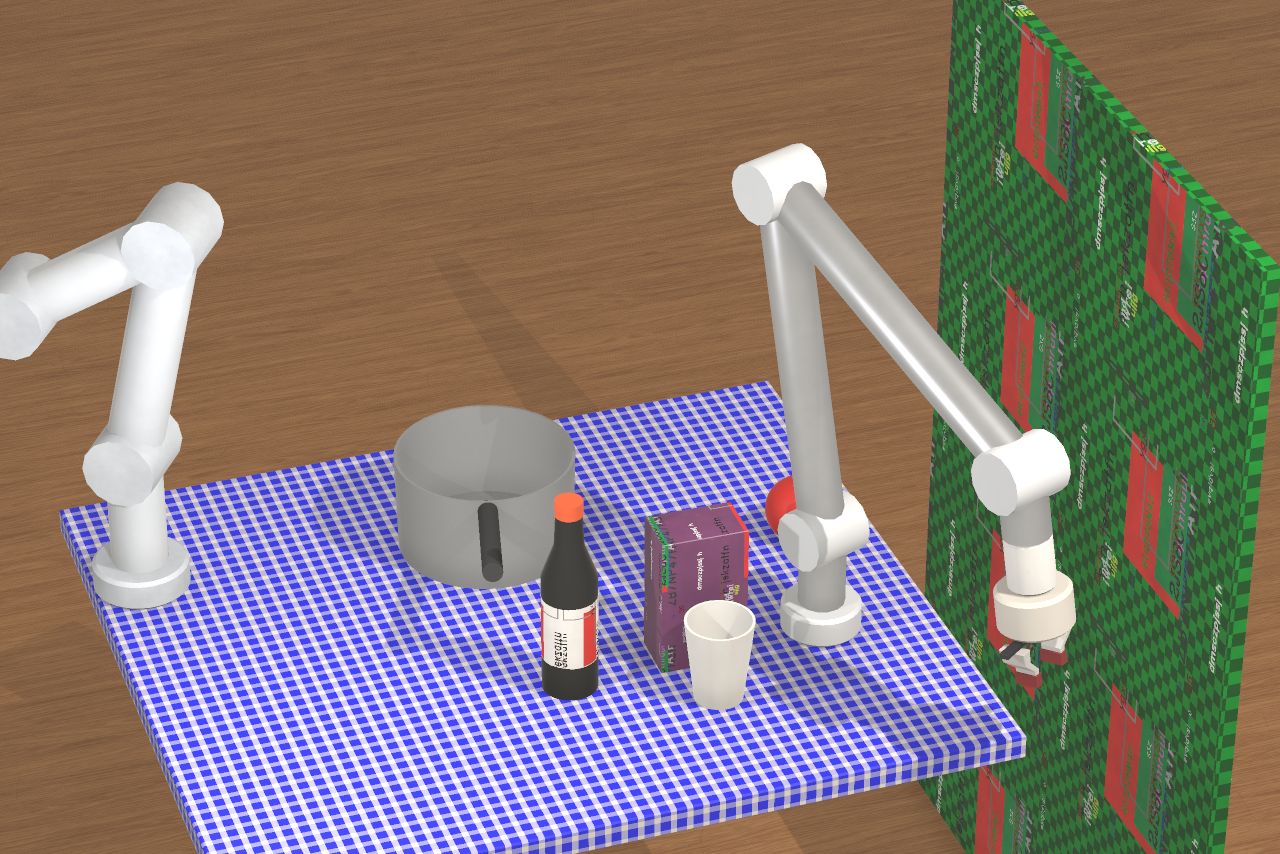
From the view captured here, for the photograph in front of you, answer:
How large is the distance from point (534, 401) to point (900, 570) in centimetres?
161.0

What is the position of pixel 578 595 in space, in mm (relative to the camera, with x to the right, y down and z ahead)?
(-64, 174, 4248)

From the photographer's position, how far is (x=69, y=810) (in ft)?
17.124

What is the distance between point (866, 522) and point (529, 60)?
276.9cm

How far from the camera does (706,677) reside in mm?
4279

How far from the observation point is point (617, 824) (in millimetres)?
4141

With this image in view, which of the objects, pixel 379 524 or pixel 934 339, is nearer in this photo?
pixel 934 339

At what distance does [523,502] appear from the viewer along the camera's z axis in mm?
4442

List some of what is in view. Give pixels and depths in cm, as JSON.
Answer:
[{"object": "pot", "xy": [481, 494], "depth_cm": 464.6}, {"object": "bottle", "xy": [569, 607], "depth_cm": 425.4}]

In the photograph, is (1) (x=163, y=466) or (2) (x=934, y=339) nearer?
(2) (x=934, y=339)

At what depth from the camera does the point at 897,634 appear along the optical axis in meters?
4.421

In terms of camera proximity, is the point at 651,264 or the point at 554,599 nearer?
the point at 554,599

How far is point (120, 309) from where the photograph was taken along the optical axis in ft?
20.619

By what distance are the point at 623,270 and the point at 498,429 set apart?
5.913ft

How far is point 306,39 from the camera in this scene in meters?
7.063

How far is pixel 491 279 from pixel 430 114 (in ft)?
1.839

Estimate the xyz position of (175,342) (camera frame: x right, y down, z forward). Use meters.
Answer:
(-0.486, -0.088, 4.301)

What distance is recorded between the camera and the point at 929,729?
427.5cm
